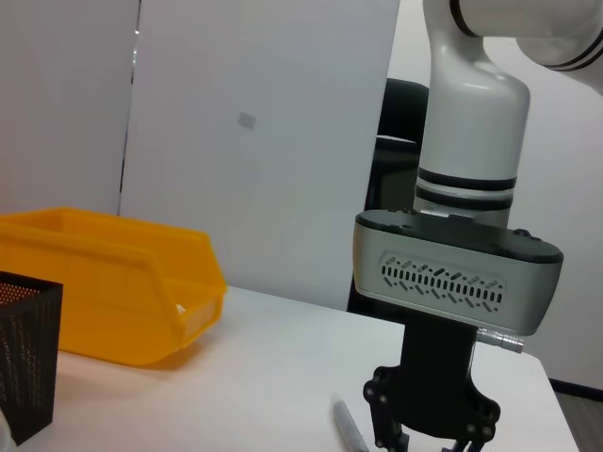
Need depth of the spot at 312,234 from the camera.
90.1 centimeters.
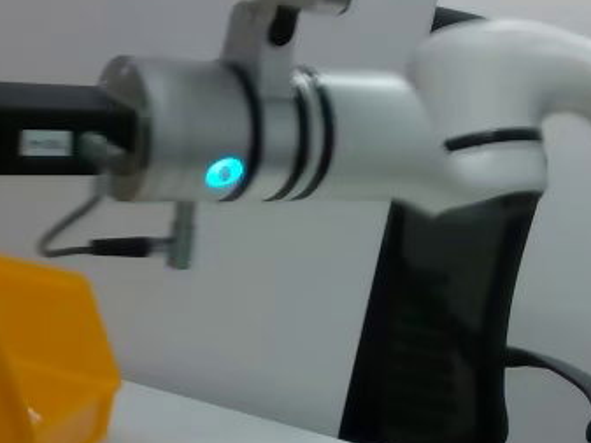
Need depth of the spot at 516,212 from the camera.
193.3 centimeters.
